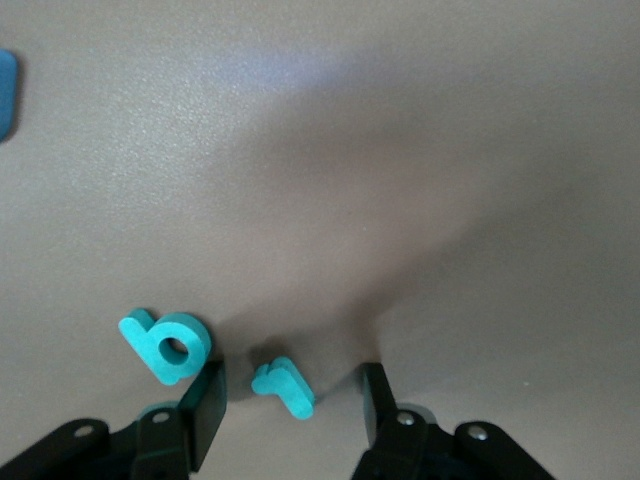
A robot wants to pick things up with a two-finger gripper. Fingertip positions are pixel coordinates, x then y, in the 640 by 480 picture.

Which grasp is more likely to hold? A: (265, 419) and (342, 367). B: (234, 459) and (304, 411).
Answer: A

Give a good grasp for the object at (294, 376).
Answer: [[244, 407], [327, 365]]

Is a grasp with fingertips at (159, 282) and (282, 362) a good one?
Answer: No

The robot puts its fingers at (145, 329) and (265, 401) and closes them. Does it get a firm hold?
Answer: No

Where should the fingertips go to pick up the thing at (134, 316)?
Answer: [[108, 290], [228, 372]]

